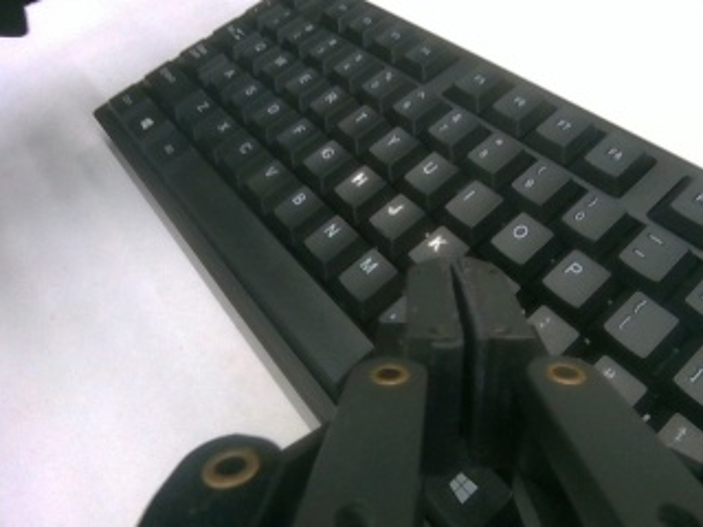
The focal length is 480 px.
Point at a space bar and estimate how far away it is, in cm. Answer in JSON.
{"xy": [328, 343], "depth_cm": 13.0}
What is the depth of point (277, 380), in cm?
14.7
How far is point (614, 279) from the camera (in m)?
0.123
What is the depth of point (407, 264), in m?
0.140
